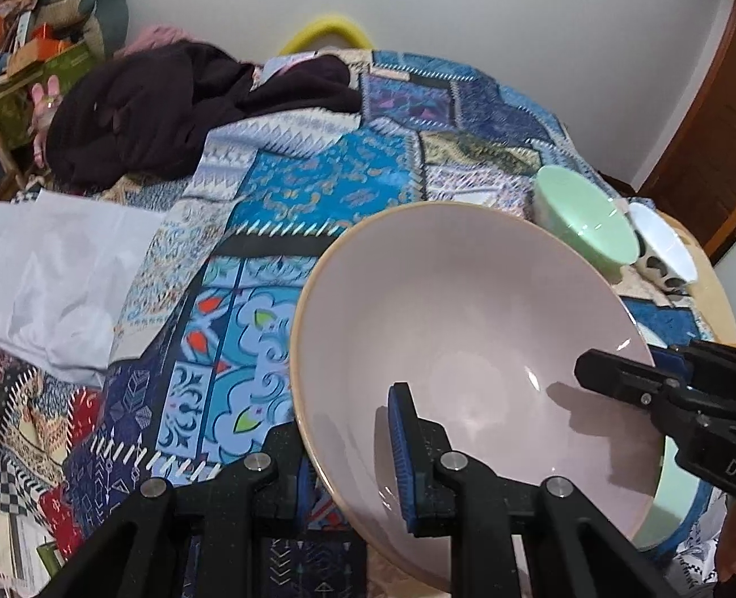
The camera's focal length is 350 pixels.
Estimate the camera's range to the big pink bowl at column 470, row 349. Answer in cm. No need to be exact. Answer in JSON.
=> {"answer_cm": 16}
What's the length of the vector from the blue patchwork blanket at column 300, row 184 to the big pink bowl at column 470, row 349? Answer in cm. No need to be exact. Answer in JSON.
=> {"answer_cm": 24}
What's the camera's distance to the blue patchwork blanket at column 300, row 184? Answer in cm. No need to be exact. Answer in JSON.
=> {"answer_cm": 33}
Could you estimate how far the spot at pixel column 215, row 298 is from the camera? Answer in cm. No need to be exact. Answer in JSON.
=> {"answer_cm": 25}
